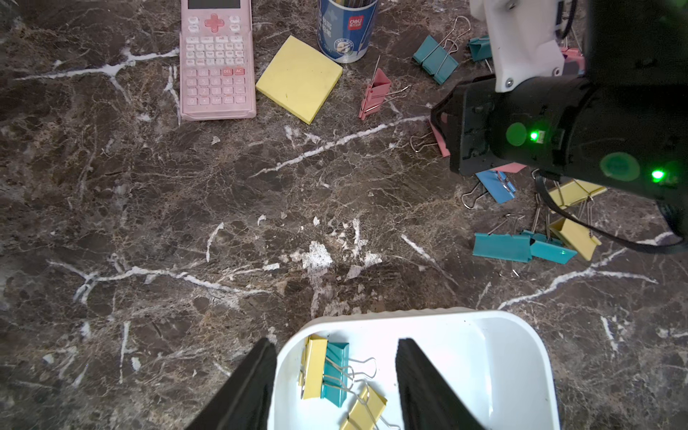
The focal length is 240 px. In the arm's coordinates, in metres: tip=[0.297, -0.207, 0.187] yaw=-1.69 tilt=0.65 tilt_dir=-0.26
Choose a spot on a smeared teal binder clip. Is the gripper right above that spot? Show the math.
Smeared teal binder clip: at (502, 247)
Where the gripper would land: (320, 292)
Error right in the picture ~ 0.192 m
Error up in the picture ~ 0.045 m
Picture right, in the arm's axes = (cos(yaw), sin(yaw)) = (cos(-1.69), sin(-1.69)) = (-0.119, -0.993)
Picture up, in the arm's axes = (-sin(yaw), cos(yaw)) = (0.993, -0.119)
Move = error right * picture right + error up * picture up = 0.192 * (-0.119, -0.993) + 0.045 * (0.993, -0.119) = (0.022, -0.196) m
Goal = tip + move = (0.297, -0.207) + (0.022, -0.196) = (0.319, -0.403) m
Length of the move = sqrt(0.022**2 + (-0.196)**2) = 0.197 m
Lined up (within 0.02 m)? 0.197 >= 0.02, so no
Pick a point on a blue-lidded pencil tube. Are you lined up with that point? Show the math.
Blue-lidded pencil tube: at (345, 24)
Where the gripper would land: (320, 292)
Error right in the picture ~ 0.023 m
Error up in the picture ~ 0.260 m
Picture right, in the arm's axes = (cos(yaw), sin(yaw)) = (cos(-1.69), sin(-1.69)) = (-0.119, -0.993)
Picture up, in the arm's axes = (-sin(yaw), cos(yaw)) = (0.993, -0.119)
Move = error right * picture right + error up * picture up = 0.023 * (-0.119, -0.993) + 0.260 * (0.993, -0.119) = (0.255, -0.054) m
Goal = tip + move = (0.297, -0.207) + (0.255, -0.054) = (0.552, -0.261) m
Length of the move = sqrt(0.255**2 + (-0.054)**2) = 0.261 m
Lined up (within 0.02 m)? 0.261 >= 0.02, so no
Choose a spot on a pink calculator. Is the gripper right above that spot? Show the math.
Pink calculator: at (216, 39)
Where the gripper would land: (320, 292)
Error right in the picture ~ -0.121 m
Error up in the picture ~ 0.267 m
Picture right, in the arm's axes = (cos(yaw), sin(yaw)) = (cos(-1.69), sin(-1.69)) = (-0.119, -0.993)
Picture up, in the arm's axes = (-sin(yaw), cos(yaw)) = (0.993, -0.119)
Move = error right * picture right + error up * picture up = -0.121 * (-0.119, -0.993) + 0.267 * (0.993, -0.119) = (0.280, 0.088) m
Goal = tip + move = (0.297, -0.207) + (0.280, 0.088) = (0.577, -0.119) m
Length of the move = sqrt(0.280**2 + 0.088**2) = 0.294 m
Lined up (within 0.02 m)? 0.294 >= 0.02, so no
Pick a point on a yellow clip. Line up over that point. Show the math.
Yellow clip: at (574, 235)
Where the gripper would land: (320, 292)
Error right in the picture ~ 0.293 m
Error up in the picture ~ 0.058 m
Picture right, in the arm's axes = (cos(yaw), sin(yaw)) = (cos(-1.69), sin(-1.69)) = (-0.119, -0.993)
Picture up, in the arm's axes = (-sin(yaw), cos(yaw)) = (0.993, -0.119)
Move = error right * picture right + error up * picture up = 0.293 * (-0.119, -0.993) + 0.058 * (0.993, -0.119) = (0.023, -0.298) m
Goal = tip + move = (0.297, -0.207) + (0.023, -0.298) = (0.320, -0.505) m
Length of the move = sqrt(0.023**2 + (-0.298)**2) = 0.299 m
Lined up to begin with (within 0.02 m)? 0.299 >= 0.02, so no
